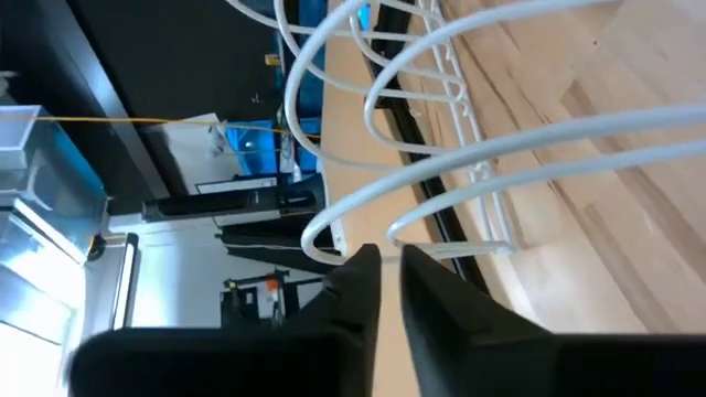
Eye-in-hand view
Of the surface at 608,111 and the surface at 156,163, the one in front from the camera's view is the surface at 608,111.
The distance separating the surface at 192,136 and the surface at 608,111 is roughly 429 cm.
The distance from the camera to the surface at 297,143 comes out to 242 cm.
